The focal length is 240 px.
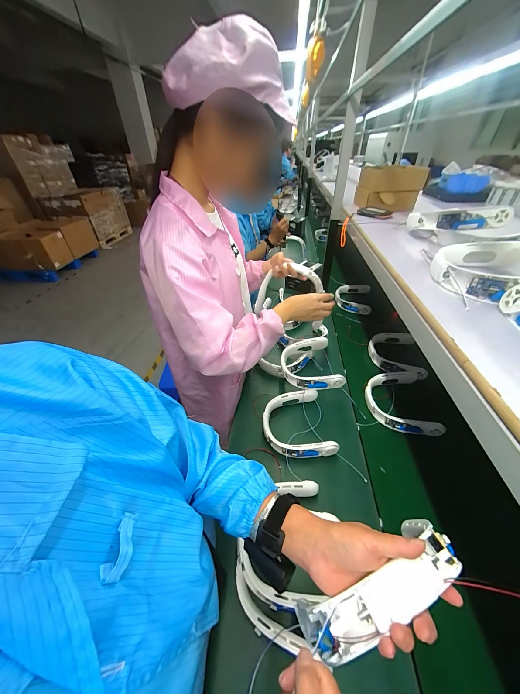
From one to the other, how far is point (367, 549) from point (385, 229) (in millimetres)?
902

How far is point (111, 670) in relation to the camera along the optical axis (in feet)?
0.549

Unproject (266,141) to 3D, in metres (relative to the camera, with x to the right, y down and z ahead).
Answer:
(0.023, -0.713, 0.842)

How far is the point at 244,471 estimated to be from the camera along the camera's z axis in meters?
0.377

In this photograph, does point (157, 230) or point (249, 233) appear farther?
point (249, 233)

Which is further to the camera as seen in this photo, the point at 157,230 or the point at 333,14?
the point at 333,14

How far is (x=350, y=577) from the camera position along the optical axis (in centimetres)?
27.1

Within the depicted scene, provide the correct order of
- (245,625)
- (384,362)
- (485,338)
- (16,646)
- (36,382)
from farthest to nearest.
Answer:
(384,362), (245,625), (485,338), (36,382), (16,646)

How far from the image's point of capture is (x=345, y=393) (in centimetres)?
86.9

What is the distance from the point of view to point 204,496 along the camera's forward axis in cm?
35.5

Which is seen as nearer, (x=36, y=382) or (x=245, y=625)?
(x=36, y=382)

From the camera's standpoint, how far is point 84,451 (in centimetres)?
17.7

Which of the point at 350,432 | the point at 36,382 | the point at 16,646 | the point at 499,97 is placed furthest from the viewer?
the point at 499,97

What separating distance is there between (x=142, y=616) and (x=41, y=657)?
7.3cm

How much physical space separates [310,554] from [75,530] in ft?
0.822

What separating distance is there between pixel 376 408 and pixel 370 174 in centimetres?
89.7

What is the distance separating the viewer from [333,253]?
1.427 metres

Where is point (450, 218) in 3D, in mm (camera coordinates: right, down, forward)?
(482, -323, 613)

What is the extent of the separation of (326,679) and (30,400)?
1.164 ft

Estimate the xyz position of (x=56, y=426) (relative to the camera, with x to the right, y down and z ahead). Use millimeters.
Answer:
(-154, 60, 184)

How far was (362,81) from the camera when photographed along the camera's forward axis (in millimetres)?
615

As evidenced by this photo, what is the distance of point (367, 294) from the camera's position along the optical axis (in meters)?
1.412

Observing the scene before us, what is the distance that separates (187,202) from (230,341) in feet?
0.988
